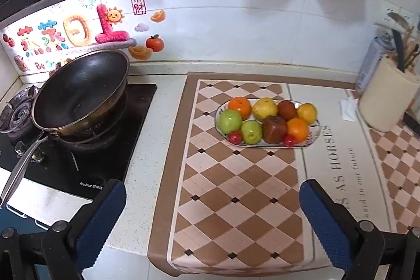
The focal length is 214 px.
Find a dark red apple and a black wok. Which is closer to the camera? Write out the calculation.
Dark red apple: at (274, 128), depth ≈ 47.6 cm
Black wok: at (81, 92), depth ≈ 57.6 cm
Compare the depths: 47.6 < 57.6
Closer: dark red apple
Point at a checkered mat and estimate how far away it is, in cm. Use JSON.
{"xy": [231, 195], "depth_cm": 44.1}
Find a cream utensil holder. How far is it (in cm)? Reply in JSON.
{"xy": [386, 98], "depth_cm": 46.1}
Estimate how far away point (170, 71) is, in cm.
71.9
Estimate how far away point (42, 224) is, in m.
0.378
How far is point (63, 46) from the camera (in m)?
0.648
